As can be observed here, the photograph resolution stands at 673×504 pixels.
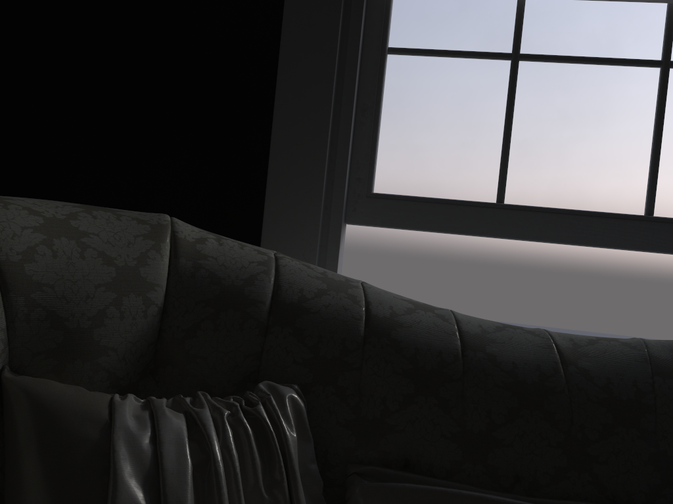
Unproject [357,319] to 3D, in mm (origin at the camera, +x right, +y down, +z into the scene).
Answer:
(45, 117, 1229)

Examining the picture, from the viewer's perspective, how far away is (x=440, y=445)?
1.12 metres

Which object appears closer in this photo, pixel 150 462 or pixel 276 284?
pixel 150 462

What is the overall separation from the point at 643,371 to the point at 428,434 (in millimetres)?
460

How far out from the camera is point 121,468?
84cm

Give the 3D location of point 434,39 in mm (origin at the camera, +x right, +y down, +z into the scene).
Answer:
(305, -697, 1806)

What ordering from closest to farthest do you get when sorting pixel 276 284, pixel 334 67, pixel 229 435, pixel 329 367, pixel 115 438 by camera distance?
pixel 115 438 < pixel 229 435 < pixel 329 367 < pixel 276 284 < pixel 334 67

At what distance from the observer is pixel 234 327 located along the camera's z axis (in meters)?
1.17

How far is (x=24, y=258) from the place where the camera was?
0.99 metres

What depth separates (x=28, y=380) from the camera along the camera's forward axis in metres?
0.93

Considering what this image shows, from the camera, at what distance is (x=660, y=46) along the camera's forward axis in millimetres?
1712

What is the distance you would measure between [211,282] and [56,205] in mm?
333

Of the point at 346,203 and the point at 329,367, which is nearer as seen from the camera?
the point at 329,367

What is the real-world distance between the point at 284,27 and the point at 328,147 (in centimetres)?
39

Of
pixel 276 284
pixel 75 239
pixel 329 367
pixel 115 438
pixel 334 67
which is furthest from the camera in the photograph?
pixel 334 67

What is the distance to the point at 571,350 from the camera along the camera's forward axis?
1.24 meters

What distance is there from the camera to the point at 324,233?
1.80 metres

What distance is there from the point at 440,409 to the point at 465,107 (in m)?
1.02

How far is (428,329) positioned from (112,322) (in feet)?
2.08

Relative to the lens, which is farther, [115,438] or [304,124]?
[304,124]

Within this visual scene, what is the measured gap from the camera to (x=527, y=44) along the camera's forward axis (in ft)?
5.80

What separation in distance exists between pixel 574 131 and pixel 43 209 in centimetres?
145

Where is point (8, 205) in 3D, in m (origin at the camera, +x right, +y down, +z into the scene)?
(-0.59, -0.11, 1.06)
